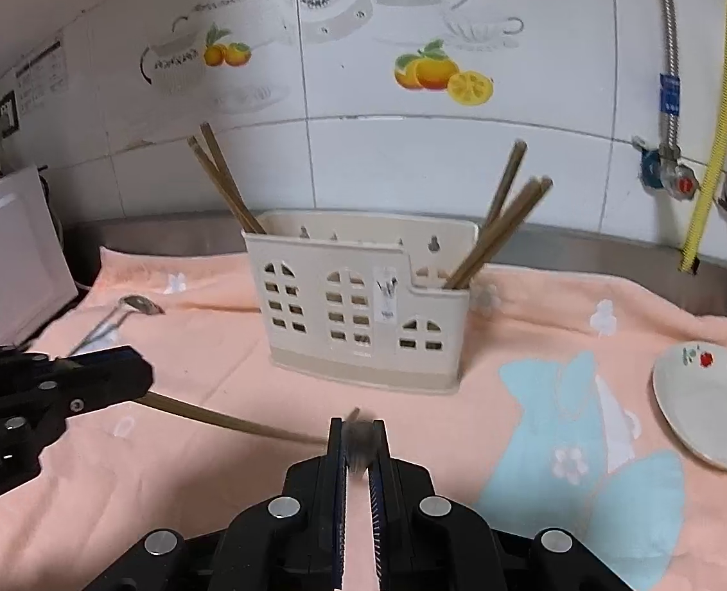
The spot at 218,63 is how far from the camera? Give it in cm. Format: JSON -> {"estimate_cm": 39.1}
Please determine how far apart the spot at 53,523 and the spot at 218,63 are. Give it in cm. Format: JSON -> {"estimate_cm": 50.8}
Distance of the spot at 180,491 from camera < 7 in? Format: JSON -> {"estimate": false}
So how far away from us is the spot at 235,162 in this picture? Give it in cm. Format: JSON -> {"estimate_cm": 45.7}
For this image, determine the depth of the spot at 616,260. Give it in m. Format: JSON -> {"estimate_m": 0.373}
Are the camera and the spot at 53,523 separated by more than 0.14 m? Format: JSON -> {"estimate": true}
